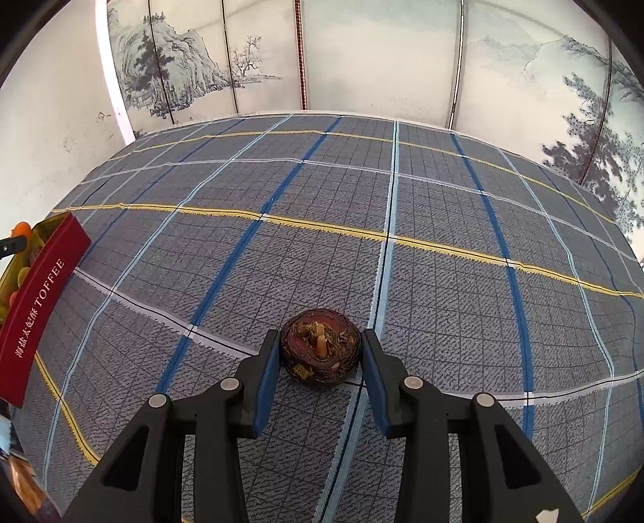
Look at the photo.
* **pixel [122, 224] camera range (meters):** 0.217
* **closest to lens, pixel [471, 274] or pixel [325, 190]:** pixel [471, 274]
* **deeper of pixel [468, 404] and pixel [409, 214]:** pixel [409, 214]
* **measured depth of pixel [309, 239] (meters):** 0.178
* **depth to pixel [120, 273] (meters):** 0.166
